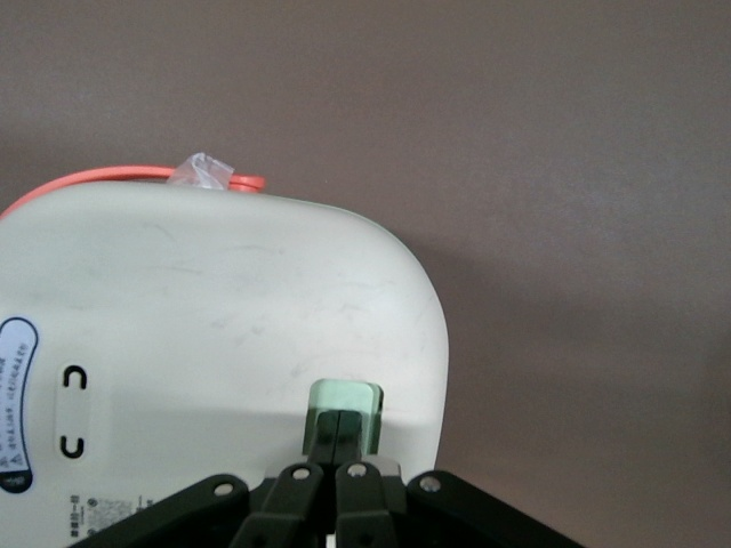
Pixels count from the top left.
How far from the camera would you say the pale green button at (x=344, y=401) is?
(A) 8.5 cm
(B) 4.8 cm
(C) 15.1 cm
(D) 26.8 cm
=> C
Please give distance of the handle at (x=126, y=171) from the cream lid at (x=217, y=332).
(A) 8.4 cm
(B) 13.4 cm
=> A
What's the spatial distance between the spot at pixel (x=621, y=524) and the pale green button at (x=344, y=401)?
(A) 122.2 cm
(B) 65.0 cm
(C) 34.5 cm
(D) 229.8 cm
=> C
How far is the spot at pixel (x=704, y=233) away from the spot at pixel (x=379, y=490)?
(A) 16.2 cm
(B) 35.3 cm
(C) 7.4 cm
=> B
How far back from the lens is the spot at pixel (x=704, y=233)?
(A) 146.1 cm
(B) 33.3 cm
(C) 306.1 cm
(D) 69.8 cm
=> B
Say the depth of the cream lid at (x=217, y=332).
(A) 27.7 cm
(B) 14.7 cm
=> B
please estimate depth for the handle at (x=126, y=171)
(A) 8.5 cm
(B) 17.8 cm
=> B
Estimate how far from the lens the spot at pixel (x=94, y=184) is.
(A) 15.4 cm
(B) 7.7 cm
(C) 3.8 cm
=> A
